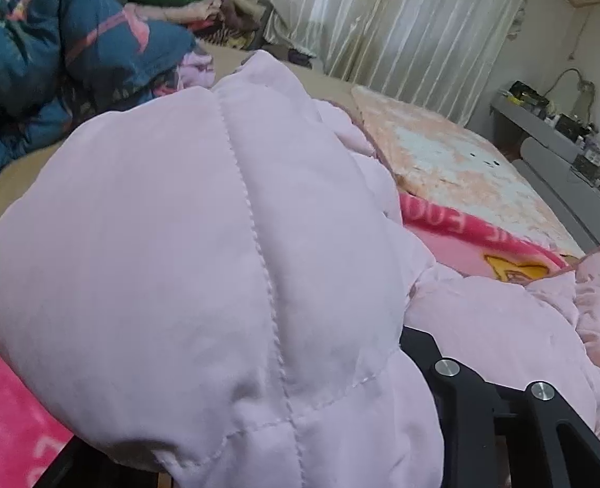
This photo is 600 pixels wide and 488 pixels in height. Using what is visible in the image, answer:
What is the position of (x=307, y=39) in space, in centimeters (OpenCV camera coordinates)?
(2.2, -159.9, 217.3)

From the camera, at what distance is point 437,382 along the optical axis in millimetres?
68

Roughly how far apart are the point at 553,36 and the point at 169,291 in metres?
3.333

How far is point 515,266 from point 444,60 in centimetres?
235.0

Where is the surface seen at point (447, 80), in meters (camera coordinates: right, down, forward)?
(1.200, -1.361, 2.231)

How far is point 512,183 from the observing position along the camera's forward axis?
0.973 meters

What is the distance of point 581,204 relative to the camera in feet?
4.169

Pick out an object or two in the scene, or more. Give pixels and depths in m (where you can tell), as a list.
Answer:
- grey bench (569, 179): 1.378 m
- blue floral duvet (18, 69)
- pale pink quilted jacket (207, 263): 0.057 m

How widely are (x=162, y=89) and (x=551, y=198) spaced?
2.037 meters

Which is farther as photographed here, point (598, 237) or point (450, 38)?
point (450, 38)

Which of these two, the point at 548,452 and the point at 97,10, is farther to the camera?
the point at 97,10

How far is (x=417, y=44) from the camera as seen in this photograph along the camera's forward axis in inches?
81.48

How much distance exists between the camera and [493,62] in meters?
2.013

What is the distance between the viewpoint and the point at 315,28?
2.115 metres

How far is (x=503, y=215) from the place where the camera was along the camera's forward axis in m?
0.707

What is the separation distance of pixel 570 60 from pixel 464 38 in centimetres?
103.5

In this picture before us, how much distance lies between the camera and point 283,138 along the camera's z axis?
7.2 centimetres

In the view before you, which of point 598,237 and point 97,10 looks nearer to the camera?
point 97,10
